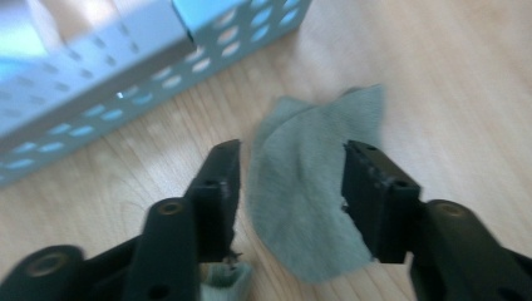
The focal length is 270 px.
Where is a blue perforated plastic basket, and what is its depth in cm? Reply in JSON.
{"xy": [137, 60], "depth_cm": 6.1}
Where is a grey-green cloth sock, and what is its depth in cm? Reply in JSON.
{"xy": [305, 228], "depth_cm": 14.2}
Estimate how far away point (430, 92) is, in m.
0.147
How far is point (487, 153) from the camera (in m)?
0.147
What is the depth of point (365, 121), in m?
0.143
